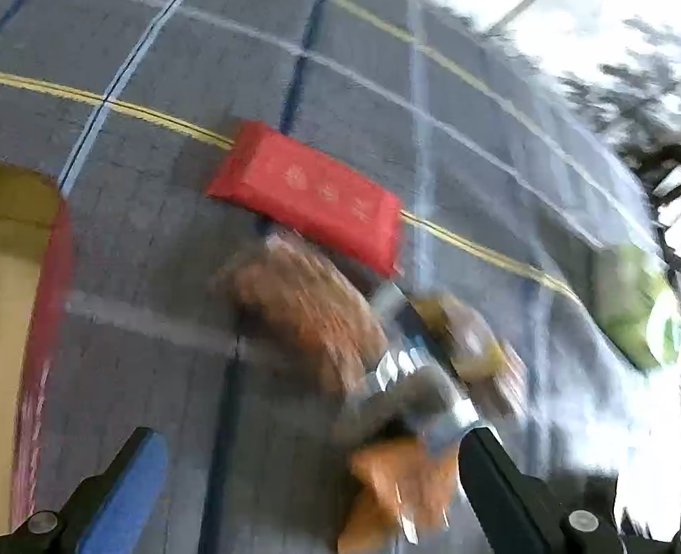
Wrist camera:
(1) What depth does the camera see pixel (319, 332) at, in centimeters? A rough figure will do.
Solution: 18
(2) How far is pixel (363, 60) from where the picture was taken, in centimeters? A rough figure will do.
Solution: 32
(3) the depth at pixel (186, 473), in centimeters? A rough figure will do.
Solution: 16
